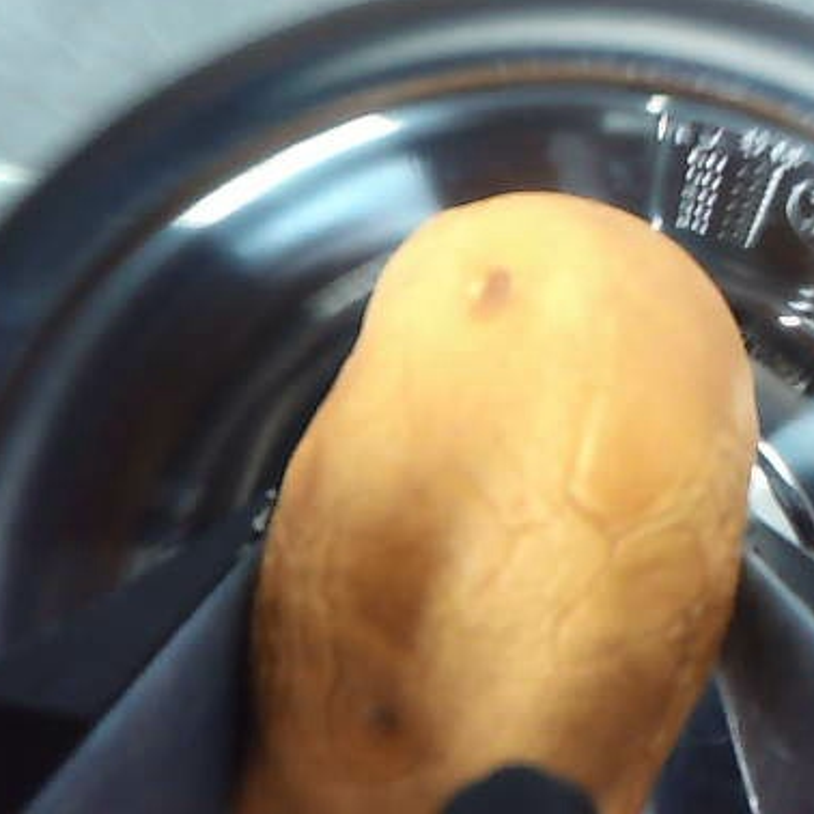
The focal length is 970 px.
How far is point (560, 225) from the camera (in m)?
0.101
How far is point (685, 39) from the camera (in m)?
0.169
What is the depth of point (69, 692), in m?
0.080
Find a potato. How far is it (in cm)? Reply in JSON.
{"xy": [507, 515], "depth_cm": 8.6}
